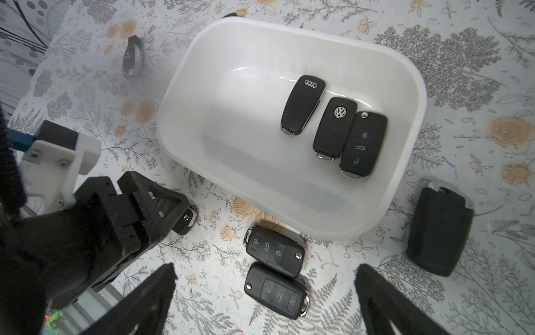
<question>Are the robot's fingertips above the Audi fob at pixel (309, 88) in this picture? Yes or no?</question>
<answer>No</answer>
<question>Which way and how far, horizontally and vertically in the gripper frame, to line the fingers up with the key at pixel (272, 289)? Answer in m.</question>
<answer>Right 0.007 meters / down 0.106 meters</answer>
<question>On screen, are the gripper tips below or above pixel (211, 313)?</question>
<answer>Above</answer>
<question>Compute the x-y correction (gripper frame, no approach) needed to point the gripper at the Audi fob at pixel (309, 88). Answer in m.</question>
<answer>Right 0.051 meters / up 0.067 meters</answer>
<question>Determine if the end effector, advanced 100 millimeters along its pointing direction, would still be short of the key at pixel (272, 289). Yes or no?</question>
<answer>No</answer>
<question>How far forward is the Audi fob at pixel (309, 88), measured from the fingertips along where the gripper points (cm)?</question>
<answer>17.4 centimeters</answer>
